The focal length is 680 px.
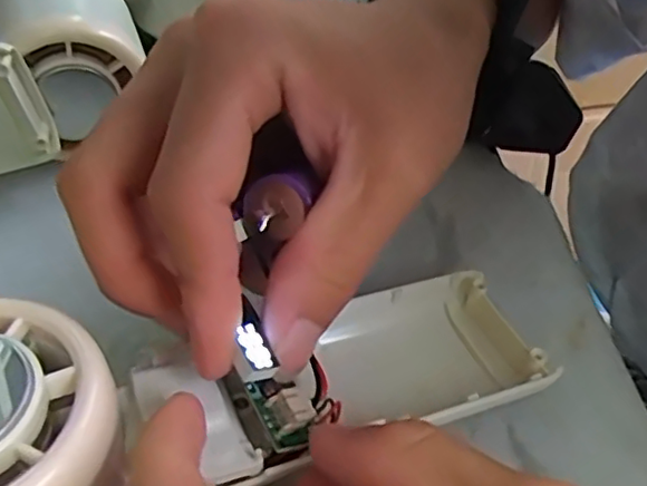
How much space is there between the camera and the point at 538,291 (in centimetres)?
21.6

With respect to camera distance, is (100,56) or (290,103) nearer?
(290,103)

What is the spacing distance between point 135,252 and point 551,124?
16.2 centimetres

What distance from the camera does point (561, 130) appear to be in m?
0.245

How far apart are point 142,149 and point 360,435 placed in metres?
0.079

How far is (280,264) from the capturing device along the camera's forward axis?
6.13 inches

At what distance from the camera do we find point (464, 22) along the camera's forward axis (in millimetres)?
200

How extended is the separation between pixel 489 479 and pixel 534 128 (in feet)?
0.530

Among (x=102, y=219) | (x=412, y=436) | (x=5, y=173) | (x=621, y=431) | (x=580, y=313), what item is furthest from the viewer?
(x=5, y=173)

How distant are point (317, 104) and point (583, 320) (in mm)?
112

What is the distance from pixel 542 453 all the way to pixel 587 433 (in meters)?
0.014

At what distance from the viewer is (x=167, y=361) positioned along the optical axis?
0.526 feet

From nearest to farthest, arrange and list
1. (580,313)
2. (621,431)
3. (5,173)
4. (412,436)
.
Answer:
(412,436) < (621,431) < (580,313) < (5,173)

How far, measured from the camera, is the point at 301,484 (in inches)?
5.92

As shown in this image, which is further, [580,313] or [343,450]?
[580,313]

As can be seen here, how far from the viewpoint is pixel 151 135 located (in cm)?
15.4

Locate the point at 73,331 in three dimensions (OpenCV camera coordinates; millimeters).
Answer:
(-52, 18, 140)

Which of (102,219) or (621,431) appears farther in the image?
(621,431)

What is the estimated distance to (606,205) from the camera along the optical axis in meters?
0.296

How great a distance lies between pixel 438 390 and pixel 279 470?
0.053 m

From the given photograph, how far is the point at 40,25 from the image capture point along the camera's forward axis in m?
0.220

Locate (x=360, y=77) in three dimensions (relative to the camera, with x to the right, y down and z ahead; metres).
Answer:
(0.009, -0.039, 0.158)

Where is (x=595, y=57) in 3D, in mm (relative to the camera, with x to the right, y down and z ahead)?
(133, -91, 331)
